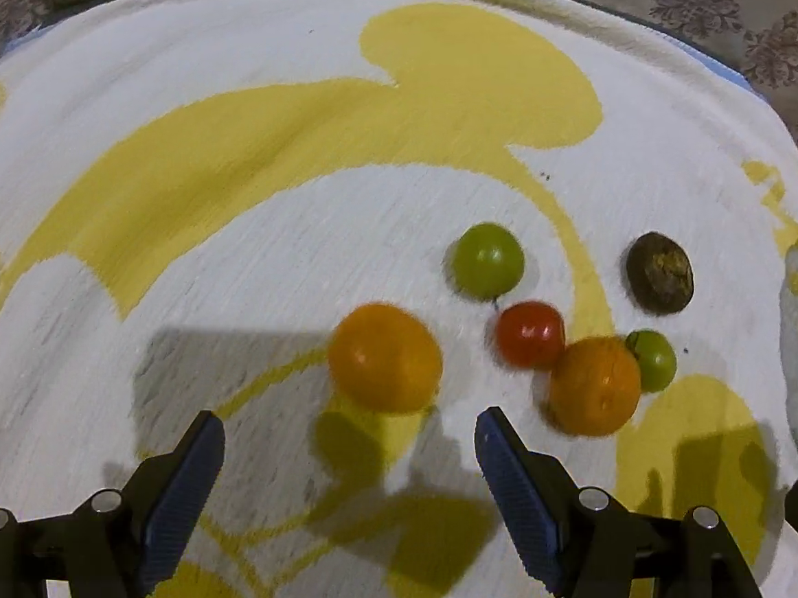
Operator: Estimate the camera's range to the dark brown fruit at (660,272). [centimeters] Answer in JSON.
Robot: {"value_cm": 16}
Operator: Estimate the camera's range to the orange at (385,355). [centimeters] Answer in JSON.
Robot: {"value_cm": 14}
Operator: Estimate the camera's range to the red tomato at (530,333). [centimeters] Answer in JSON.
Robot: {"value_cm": 15}
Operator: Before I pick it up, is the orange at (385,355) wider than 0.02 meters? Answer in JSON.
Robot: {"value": true}
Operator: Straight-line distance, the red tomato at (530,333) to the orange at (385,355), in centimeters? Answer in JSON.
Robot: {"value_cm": 6}
